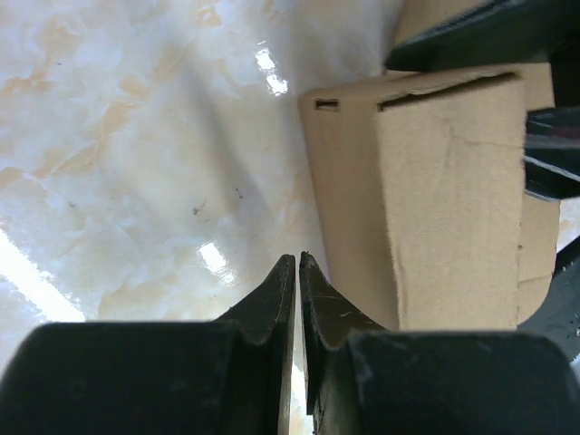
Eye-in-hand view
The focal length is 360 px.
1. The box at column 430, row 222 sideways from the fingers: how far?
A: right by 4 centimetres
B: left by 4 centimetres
A
